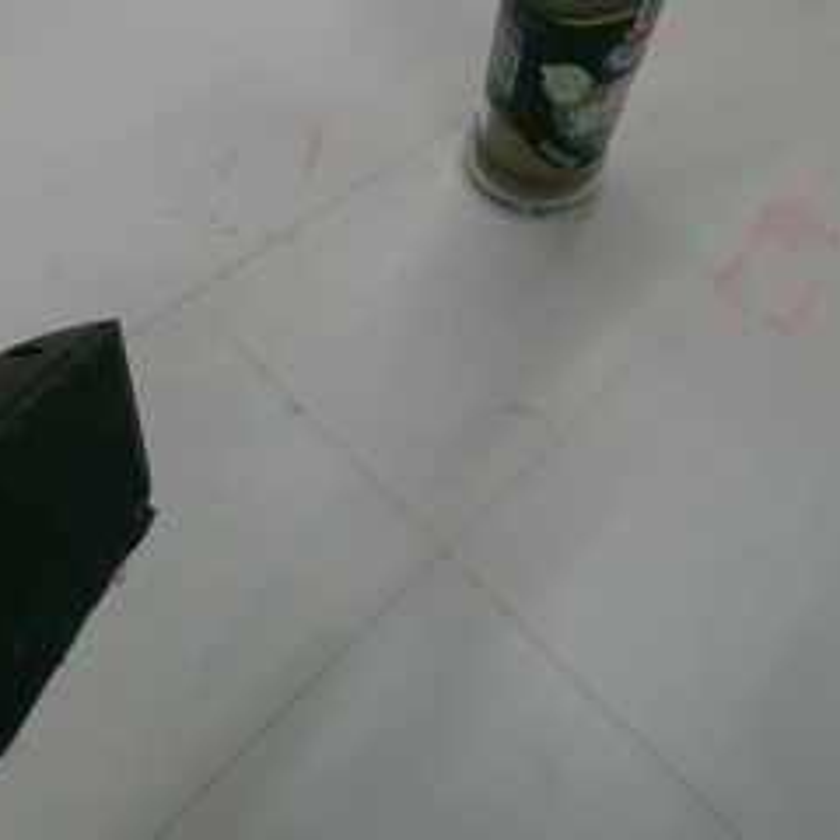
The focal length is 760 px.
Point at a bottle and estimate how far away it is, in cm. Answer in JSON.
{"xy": [565, 43], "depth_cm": 17.8}
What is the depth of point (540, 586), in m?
0.17
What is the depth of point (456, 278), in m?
0.21
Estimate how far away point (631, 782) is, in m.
0.15
